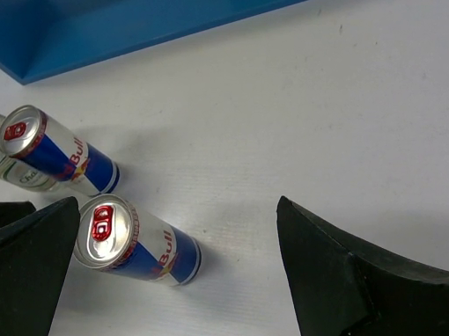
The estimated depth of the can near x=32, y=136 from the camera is 30 centimeters.
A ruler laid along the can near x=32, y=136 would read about 14 centimeters.
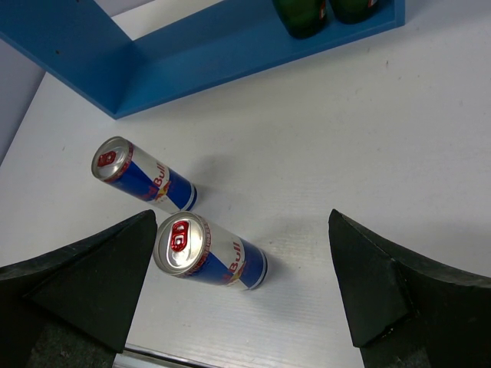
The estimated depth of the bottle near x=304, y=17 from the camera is 41 centimeters.
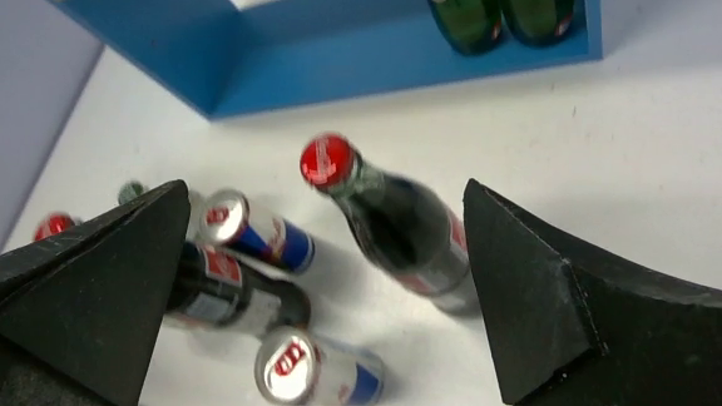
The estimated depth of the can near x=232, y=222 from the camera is 43 centimeters.
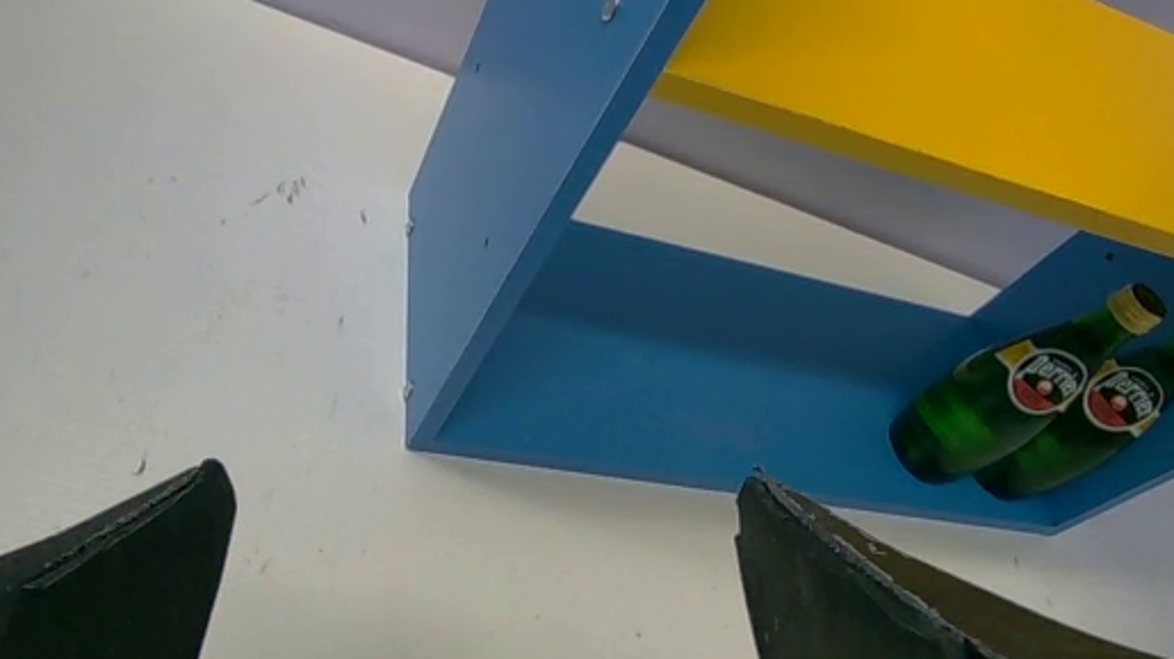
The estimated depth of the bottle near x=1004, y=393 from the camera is 57 centimeters.
